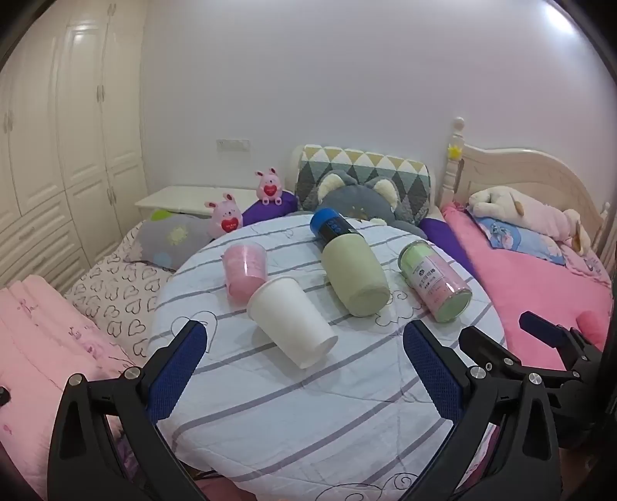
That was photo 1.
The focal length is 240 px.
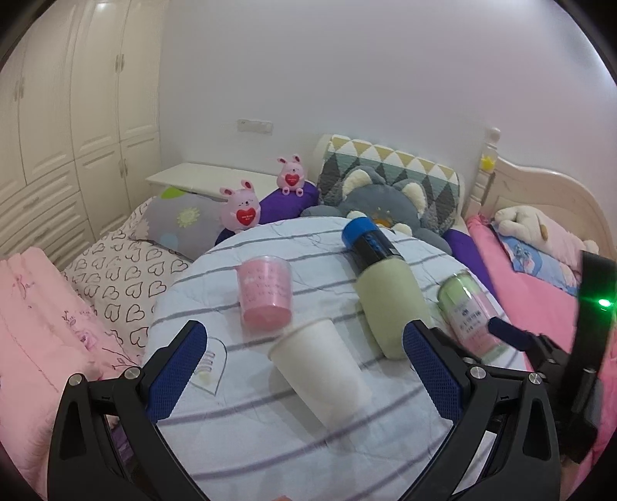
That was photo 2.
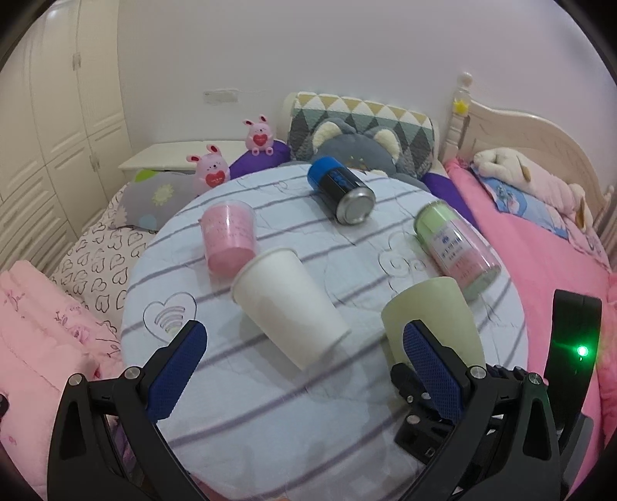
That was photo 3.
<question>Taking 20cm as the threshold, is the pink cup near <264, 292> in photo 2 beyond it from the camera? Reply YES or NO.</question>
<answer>YES.</answer>
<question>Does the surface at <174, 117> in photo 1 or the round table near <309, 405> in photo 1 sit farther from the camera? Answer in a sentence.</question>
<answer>Ranking the surface at <174, 117> in photo 1 and the round table near <309, 405> in photo 1 by depth, the farther comes out as the surface at <174, 117> in photo 1.</answer>
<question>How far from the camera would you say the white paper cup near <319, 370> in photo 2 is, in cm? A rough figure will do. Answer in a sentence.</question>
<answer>The distance from the camera to the white paper cup near <319, 370> in photo 2 comes out to 17cm.</answer>
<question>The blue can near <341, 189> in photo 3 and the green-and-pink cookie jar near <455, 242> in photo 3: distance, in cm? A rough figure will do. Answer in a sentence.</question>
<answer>distance from the blue can near <341, 189> in photo 3 to the green-and-pink cookie jar near <455, 242> in photo 3 is roughly 16cm</answer>
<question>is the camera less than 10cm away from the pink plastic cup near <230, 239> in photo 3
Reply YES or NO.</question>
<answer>NO.</answer>
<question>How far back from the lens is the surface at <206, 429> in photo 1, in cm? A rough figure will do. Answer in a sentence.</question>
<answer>The range from the camera to the surface at <206, 429> in photo 1 is 17cm.</answer>
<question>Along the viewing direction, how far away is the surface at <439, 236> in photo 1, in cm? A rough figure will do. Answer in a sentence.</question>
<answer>The distance from the camera to the surface at <439, 236> in photo 1 is 84cm.</answer>
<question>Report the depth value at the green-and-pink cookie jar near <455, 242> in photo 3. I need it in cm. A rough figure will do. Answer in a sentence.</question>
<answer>Along the camera's viewing axis, the green-and-pink cookie jar near <455, 242> in photo 3 is 24cm out.</answer>
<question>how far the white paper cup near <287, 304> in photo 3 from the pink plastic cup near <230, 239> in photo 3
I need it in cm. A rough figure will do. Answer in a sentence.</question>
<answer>The vector from the white paper cup near <287, 304> in photo 3 to the pink plastic cup near <230, 239> in photo 3 has a length of 10cm.</answer>
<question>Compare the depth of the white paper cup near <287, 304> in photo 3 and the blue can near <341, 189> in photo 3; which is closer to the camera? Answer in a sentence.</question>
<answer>Looking at the white paper cup near <287, 304> in photo 3 and the blue can near <341, 189> in photo 3, the camera sits closer to the white paper cup.</answer>
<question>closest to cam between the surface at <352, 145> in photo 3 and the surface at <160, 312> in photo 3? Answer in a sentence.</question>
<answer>Comparing the surface at <352, 145> in photo 3 with the surface at <160, 312> in photo 3, the nearer to the camera is the surface at <160, 312> in photo 3.</answer>
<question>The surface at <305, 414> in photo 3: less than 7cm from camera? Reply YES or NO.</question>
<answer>NO.</answer>
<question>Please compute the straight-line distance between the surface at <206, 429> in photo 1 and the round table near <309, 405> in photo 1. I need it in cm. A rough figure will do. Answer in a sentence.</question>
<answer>The distance from the surface at <206, 429> in photo 1 to the round table near <309, 405> in photo 1 is 11cm.</answer>
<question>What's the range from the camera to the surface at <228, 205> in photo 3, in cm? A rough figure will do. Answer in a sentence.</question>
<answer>The surface at <228, 205> in photo 3 lies at roughly 26cm from the camera.</answer>
